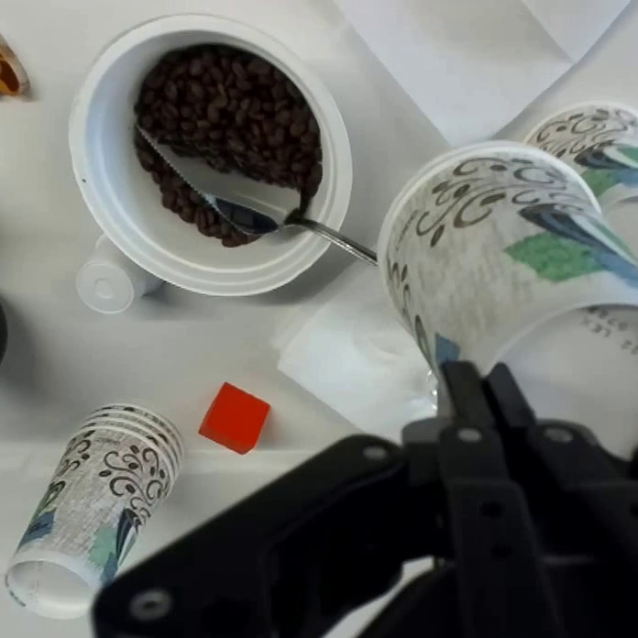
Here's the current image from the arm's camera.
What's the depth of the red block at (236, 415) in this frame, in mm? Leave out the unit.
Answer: 504
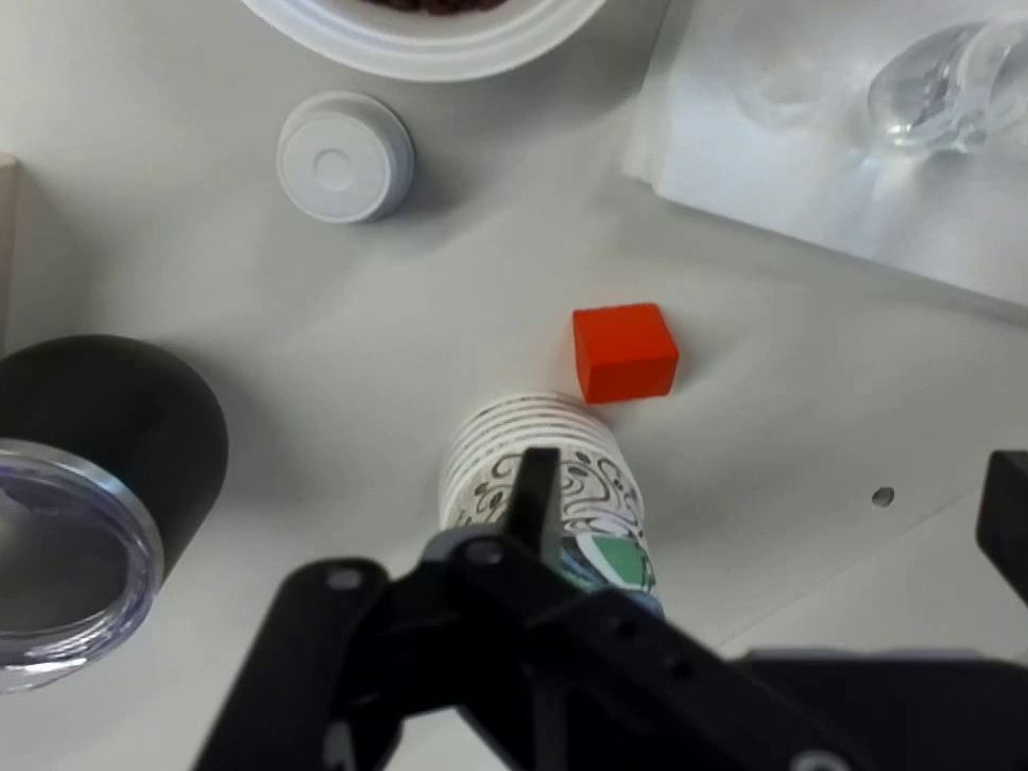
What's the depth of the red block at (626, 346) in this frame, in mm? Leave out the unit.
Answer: 344
